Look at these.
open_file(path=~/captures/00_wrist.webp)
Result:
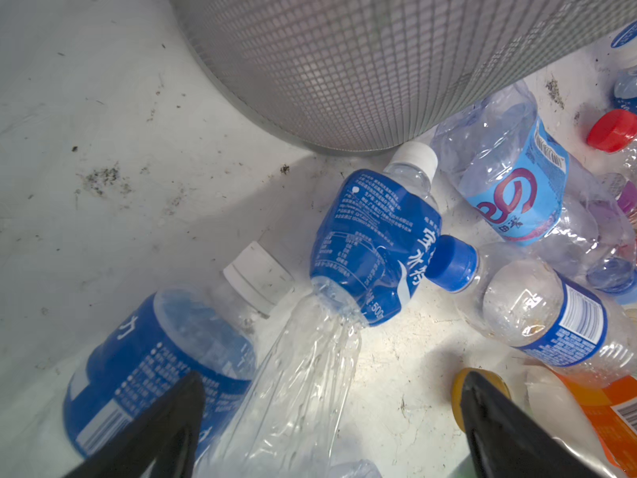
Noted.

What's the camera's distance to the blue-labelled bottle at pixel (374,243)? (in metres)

about 0.124 meters

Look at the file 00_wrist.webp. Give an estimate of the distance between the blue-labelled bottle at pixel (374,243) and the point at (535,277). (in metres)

about 0.109 meters

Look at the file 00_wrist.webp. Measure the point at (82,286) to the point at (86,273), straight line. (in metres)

about 0.007 meters

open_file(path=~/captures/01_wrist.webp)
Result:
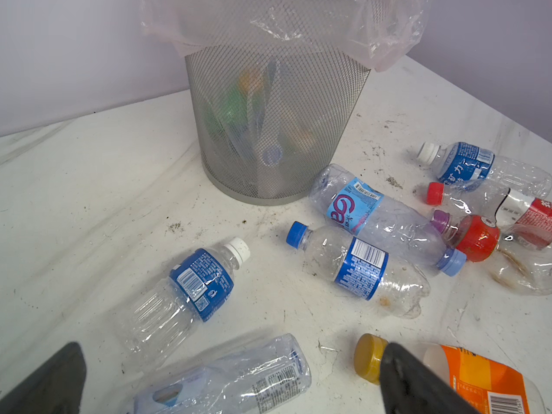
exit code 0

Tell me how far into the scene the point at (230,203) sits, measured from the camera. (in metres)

about 0.440 meters

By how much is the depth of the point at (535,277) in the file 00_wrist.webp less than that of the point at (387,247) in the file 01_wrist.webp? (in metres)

0.241 meters

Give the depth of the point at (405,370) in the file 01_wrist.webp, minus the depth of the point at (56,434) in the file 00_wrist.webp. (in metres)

-0.059 meters

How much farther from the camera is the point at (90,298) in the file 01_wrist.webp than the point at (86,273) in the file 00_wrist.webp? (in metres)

0.176 meters

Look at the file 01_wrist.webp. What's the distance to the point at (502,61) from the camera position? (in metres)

about 0.705 meters

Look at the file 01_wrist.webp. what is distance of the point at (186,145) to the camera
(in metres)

about 0.503 meters

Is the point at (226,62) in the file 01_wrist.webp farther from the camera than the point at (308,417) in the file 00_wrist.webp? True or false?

true

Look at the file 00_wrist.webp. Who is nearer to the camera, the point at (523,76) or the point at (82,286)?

the point at (523,76)

